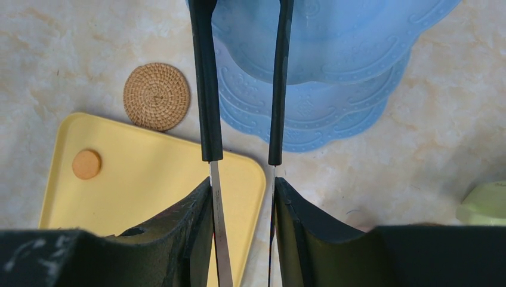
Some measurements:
[request] Which side of the frame should the arm head for if it wants to avoid the yellow tray @ (155, 170): left or right?
[reply] Right
[request] Where should a robot be, right or left of the yellow tray @ (155, 170), to push it away from the side edge of the picture it's nearest?
[reply] Left
[request] Turning the photo 90 degrees so its left edge becomes the bottom, would the orange cookie be above or below the gripper?
[reply] Below
[request] If the gripper pushed the orange cookie sideways away from itself, which way would the orange cookie slide, left or right, from the camera's view?
[reply] Left
